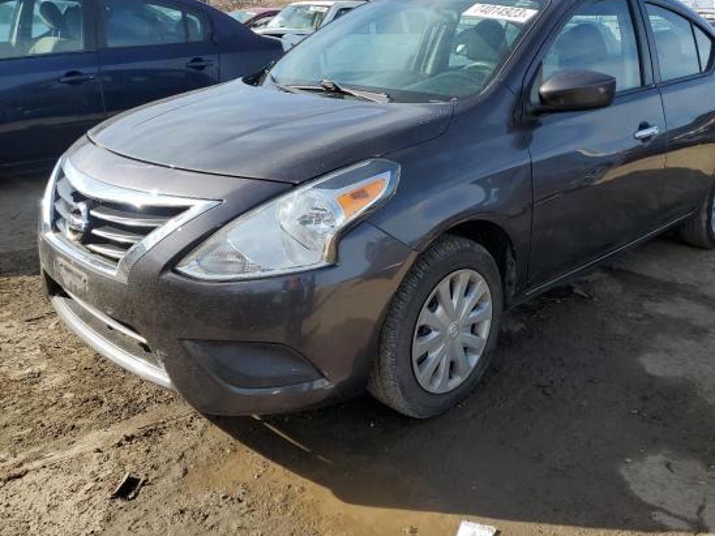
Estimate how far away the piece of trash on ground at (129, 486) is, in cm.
228.9
